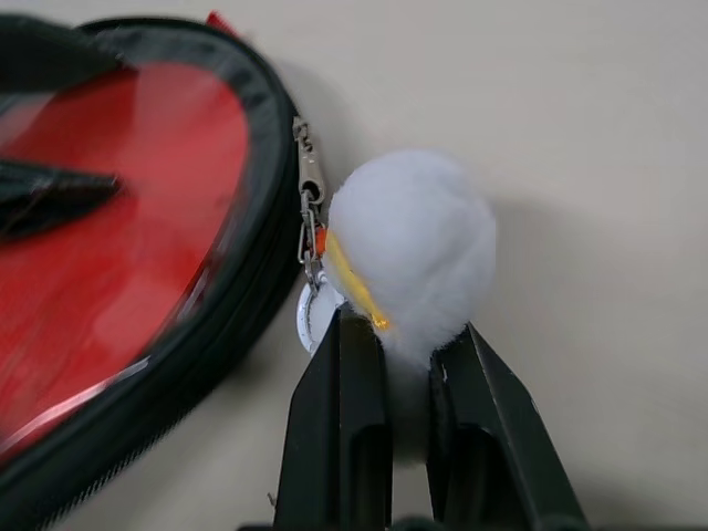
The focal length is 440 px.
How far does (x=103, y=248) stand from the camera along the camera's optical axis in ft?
0.438

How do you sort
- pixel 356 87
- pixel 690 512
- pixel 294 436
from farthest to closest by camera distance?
1. pixel 356 87
2. pixel 690 512
3. pixel 294 436

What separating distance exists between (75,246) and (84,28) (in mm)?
112

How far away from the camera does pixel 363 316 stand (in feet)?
0.247

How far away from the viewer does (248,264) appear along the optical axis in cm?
11.6

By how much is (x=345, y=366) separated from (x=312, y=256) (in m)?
0.047

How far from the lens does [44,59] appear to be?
0.531 ft

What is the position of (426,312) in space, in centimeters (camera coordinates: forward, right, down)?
(6.9, 1.2, 0.8)

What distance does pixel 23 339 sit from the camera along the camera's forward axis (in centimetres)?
12.3

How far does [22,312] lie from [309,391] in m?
0.110

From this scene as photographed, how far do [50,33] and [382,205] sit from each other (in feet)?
0.523

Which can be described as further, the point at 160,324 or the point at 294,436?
the point at 160,324

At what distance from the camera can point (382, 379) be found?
6.3 centimetres

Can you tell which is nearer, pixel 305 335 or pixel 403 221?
pixel 403 221

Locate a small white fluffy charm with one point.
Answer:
[415, 249]

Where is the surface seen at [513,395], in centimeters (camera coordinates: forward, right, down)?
(6.3, 2.4, 1.9)

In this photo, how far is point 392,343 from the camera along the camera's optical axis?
0.070 meters

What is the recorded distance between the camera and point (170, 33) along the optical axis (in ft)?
0.568
